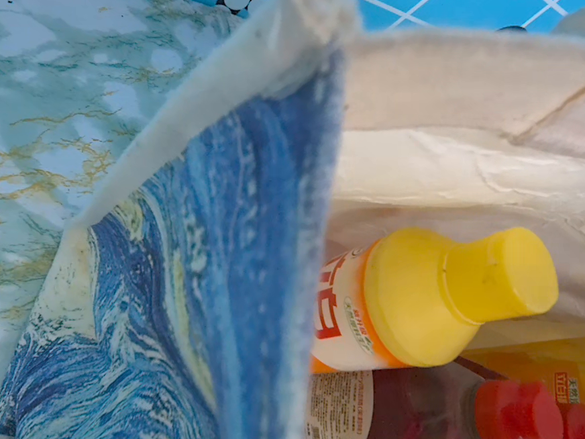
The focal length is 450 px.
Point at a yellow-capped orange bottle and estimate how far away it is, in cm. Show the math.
Position in the image: (411, 290)
Edges: (429, 231), (437, 365)
Size in pixels = √((437 - 429)² + (365 - 231)²) = 134 px
Physical size ≈ 5.2 cm
Distance from the camera = focal length × physical size / size in pixels = 450 × 5.2 / 134 = 17.5 cm
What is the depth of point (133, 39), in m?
0.375
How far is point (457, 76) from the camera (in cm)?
9.0
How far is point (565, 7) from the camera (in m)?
0.487
